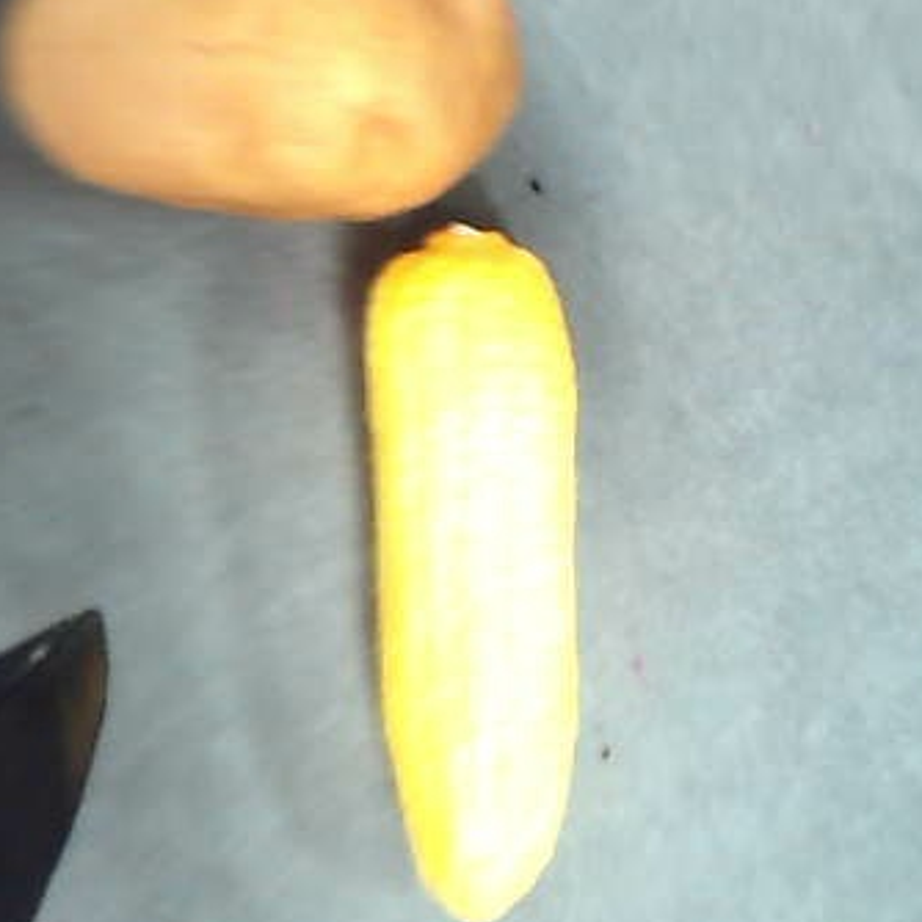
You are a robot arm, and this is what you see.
Input: Say the move that gets the fingers lined up with the potato near (260, 59). Tell me briefly.
Output: 4.8 centimetres left and 4.9 centimetres up, roughly.
Input: How far is the corn near (473, 558) from the end effector fingertips? Tell me briefly.
Output: 10.7 centimetres from the fingertips.
Input: What is the depth gap between the gripper fingertips and the potato near (260, 59), along the approach direction only? Answer in a sentence.
Output: The potato near (260, 59) is 11.1 centimetres ahead.
